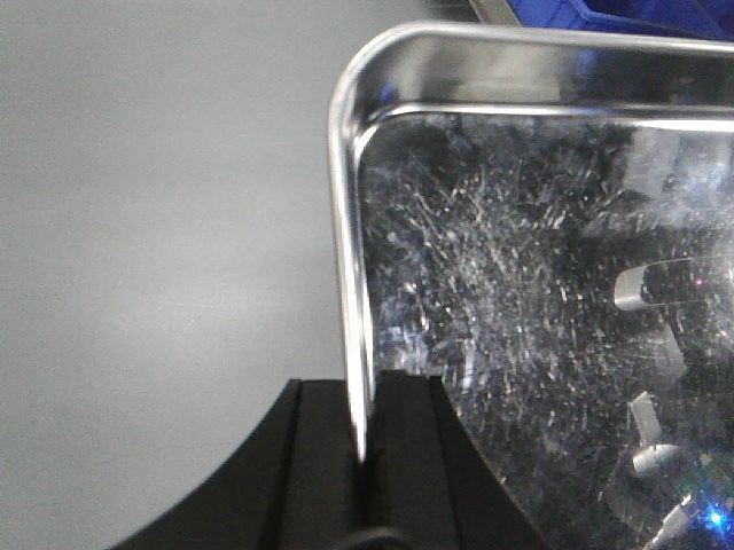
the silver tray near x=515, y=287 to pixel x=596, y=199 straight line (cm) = 4.4
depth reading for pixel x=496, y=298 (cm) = 17.0
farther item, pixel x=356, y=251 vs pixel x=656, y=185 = pixel x=656, y=185
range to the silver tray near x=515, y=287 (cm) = 17.2
